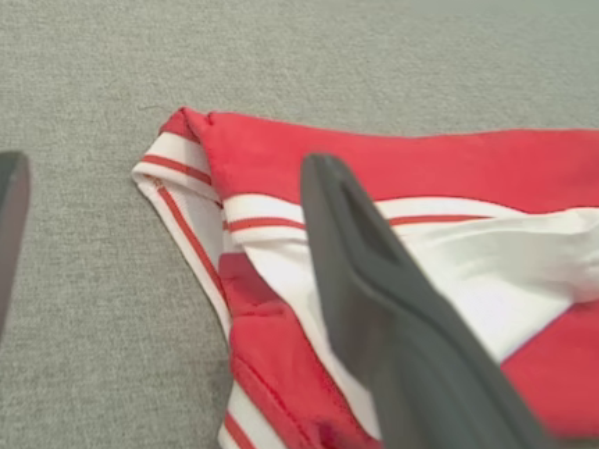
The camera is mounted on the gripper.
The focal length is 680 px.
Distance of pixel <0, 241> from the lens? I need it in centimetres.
About 8.3 centimetres.
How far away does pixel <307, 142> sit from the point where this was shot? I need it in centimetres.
27.0 centimetres or so.
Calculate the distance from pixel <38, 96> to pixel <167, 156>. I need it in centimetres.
Just about 6.9 centimetres.
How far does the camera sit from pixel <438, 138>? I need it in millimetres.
It's about 305 millimetres away.
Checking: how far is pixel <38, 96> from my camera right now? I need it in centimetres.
I'd estimate 27.0 centimetres.
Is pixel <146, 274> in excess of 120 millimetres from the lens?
Yes.
